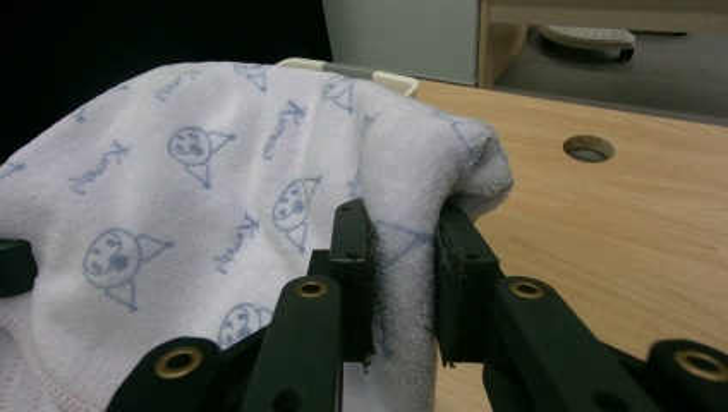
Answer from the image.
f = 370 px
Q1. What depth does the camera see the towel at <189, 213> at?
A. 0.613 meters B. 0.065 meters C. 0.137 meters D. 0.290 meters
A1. C

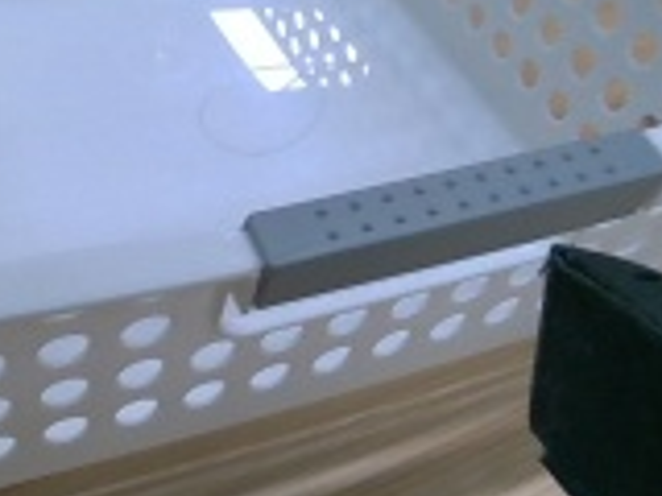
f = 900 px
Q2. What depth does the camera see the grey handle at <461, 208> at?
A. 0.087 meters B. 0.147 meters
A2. B

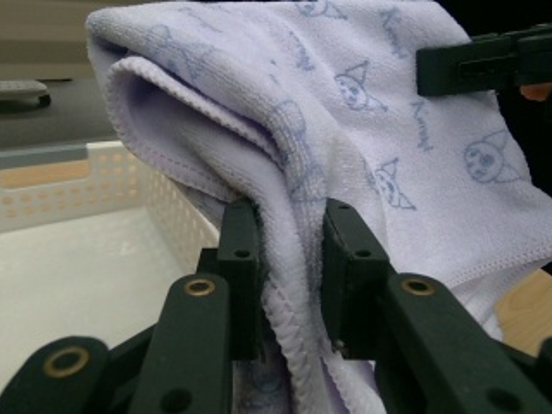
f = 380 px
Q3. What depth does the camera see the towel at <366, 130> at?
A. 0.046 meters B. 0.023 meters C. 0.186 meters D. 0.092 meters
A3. C

